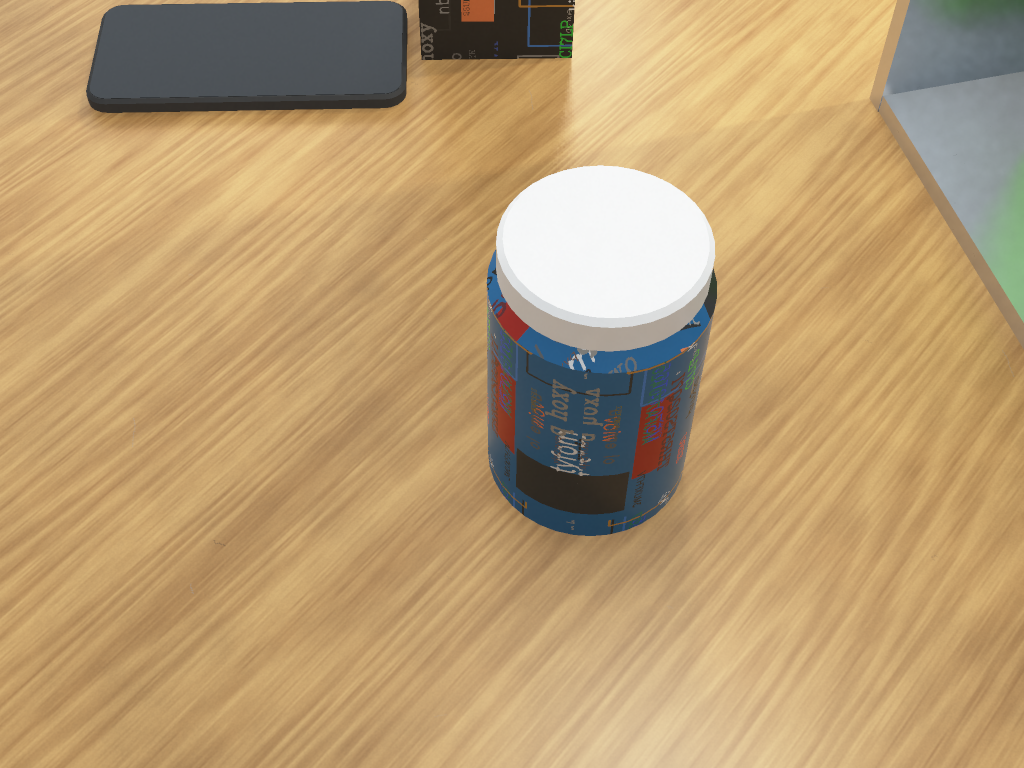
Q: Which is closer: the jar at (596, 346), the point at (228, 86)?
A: The jar at (596, 346).
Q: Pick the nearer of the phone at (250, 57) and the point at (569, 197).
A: The point at (569, 197).
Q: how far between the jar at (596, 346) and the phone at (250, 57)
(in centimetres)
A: 30.5 cm.
